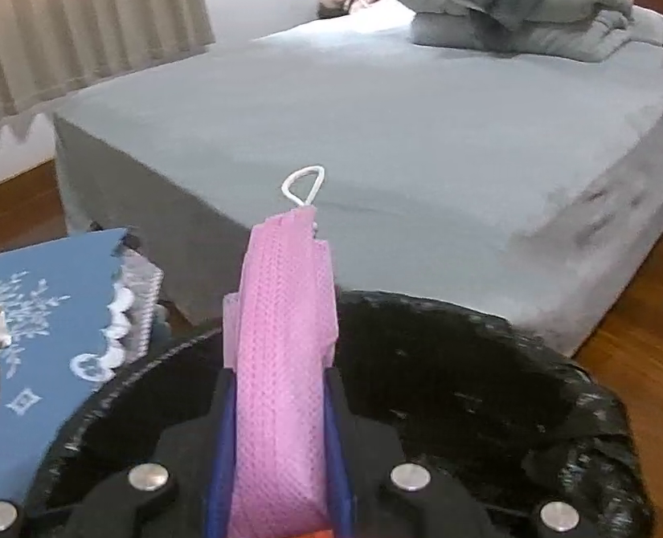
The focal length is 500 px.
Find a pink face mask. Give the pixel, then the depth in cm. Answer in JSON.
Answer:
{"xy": [280, 348], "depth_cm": 12.0}

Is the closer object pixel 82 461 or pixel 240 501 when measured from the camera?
pixel 240 501

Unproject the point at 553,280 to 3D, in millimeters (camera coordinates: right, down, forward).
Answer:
(297, 16, 610)

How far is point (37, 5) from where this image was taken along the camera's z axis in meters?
1.646

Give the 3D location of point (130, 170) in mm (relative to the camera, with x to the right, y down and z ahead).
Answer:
(-445, -221, 1017)

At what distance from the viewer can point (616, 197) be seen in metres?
0.738

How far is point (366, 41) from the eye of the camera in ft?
5.243

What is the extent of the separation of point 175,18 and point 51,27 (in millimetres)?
626

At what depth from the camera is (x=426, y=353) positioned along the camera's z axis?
33.9 cm

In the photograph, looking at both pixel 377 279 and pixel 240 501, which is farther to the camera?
pixel 377 279

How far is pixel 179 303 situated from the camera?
1.108 meters

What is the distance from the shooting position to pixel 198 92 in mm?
1223

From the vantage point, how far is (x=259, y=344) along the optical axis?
4.73 inches

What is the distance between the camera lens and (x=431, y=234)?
532 mm

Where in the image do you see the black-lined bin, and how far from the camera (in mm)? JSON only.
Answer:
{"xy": [557, 381], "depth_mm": 262}

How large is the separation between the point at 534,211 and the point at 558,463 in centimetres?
39.3

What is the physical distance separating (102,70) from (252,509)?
2.359 m

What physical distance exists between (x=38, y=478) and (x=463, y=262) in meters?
0.432

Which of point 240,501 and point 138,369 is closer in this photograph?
point 240,501
